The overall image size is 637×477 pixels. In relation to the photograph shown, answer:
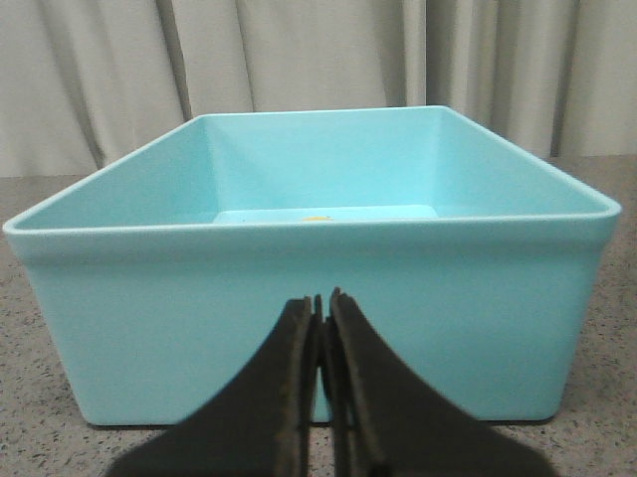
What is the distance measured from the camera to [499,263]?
0.610 feet

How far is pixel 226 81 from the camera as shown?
2.120 ft

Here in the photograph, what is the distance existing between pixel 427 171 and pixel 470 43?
9.78 inches

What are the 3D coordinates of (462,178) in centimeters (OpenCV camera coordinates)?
(11.5, -3.1, 39.3)

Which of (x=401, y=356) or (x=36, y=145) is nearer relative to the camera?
(x=401, y=356)

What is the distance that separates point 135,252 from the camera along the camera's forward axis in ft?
0.616

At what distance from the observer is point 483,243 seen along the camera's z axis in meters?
0.183

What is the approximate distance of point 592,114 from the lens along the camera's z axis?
0.674m

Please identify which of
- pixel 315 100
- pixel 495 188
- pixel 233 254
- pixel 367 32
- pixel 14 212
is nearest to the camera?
pixel 233 254

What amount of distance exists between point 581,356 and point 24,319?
0.341m

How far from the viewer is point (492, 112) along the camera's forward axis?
0.711 m

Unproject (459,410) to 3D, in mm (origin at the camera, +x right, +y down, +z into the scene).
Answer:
(20, 27, 69)

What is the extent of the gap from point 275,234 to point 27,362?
193 mm

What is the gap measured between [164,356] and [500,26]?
0.637m

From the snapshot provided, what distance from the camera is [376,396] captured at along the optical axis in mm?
73

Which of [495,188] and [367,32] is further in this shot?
[367,32]

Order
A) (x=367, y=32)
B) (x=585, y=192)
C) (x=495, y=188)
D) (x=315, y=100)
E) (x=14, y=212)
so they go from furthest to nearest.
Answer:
(x=315, y=100), (x=367, y=32), (x=14, y=212), (x=495, y=188), (x=585, y=192)

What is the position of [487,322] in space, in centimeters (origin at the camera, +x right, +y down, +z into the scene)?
(6.7, 4.3, 19.7)

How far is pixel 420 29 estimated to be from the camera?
630 mm

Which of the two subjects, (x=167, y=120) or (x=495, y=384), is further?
(x=167, y=120)

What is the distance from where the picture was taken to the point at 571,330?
199 millimetres

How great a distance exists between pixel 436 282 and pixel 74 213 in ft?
0.571

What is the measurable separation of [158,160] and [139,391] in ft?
0.602
